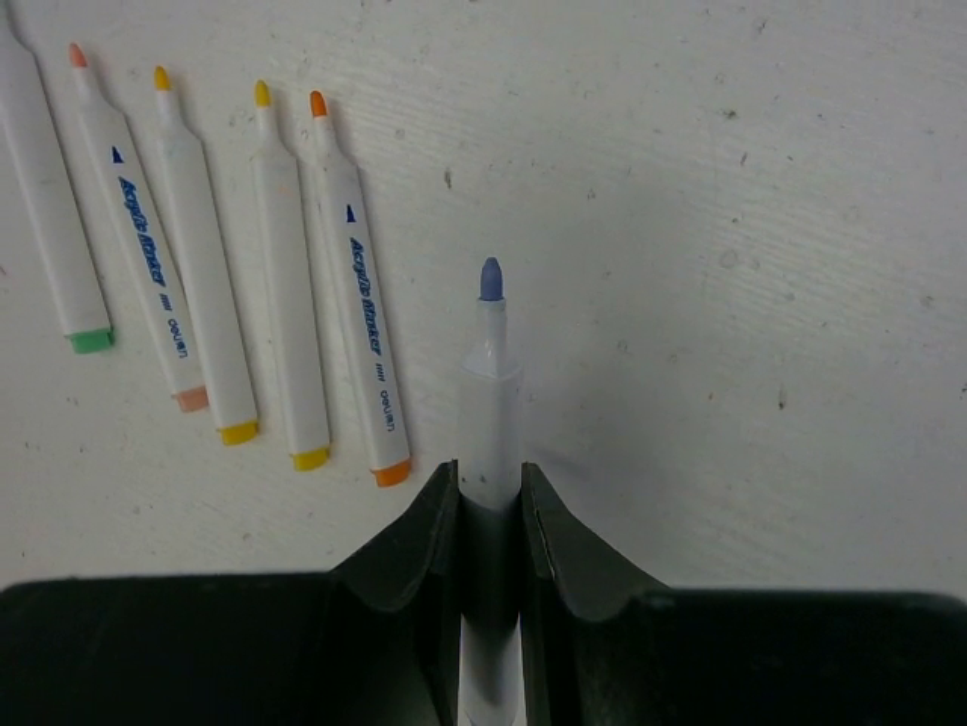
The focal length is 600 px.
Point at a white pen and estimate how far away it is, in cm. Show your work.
Pixel: (197, 235)
Opposite edges: (161, 66), (238, 444)
Size in the image = sqrt((238 - 161)^2 + (444 - 66)^2) = 386 px
True size ≈ 11.1 cm
Distance from the camera = focal length * true size / size in the image = 600 * 11.1 / 386 = 17.3 cm
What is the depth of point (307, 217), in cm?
17.0
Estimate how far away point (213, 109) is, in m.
0.171
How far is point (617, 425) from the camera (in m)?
0.167
